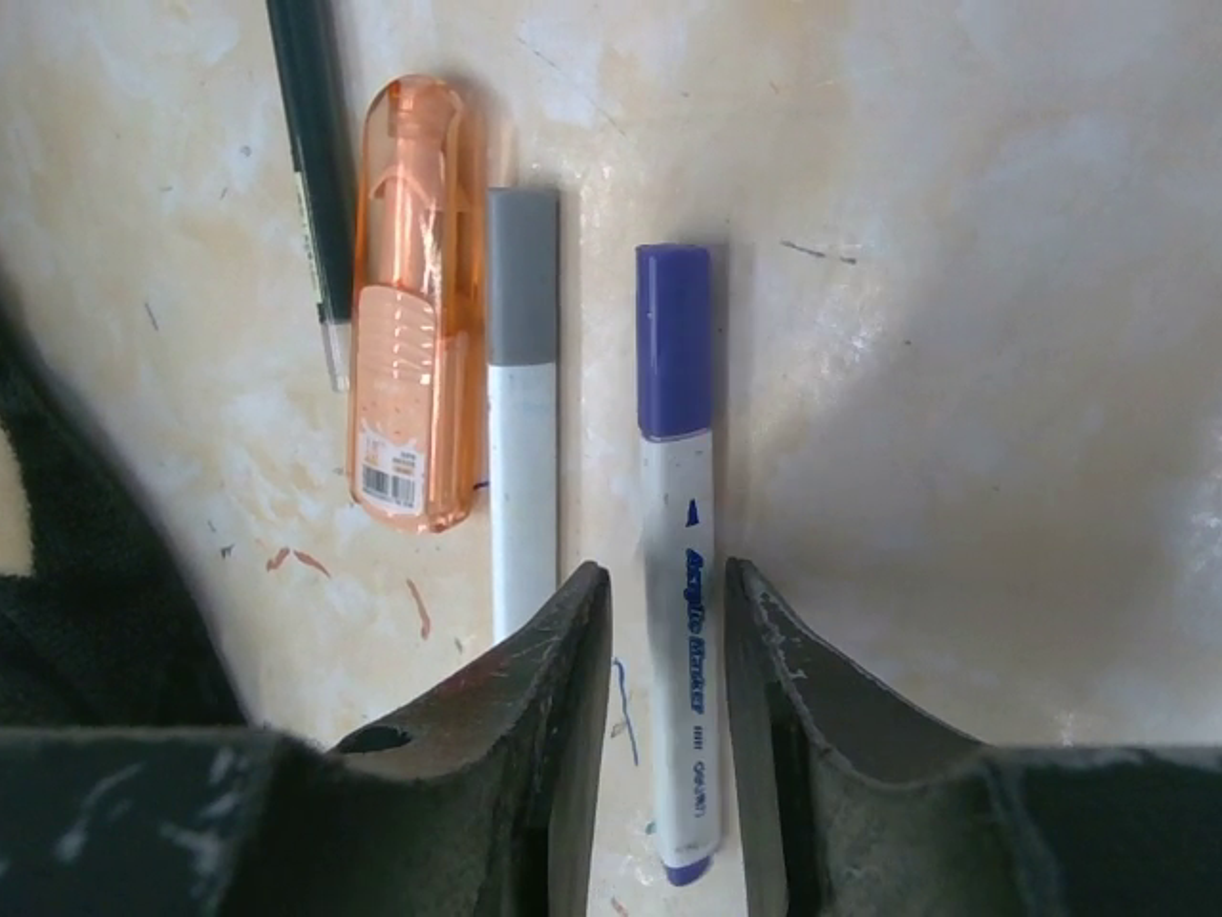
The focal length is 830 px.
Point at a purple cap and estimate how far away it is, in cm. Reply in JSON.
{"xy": [671, 266], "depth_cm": 13.1}
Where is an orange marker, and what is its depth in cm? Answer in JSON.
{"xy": [419, 237], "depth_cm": 14.8}
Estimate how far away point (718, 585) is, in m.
0.147
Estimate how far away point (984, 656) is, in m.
0.136
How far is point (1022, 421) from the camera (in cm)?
12.4
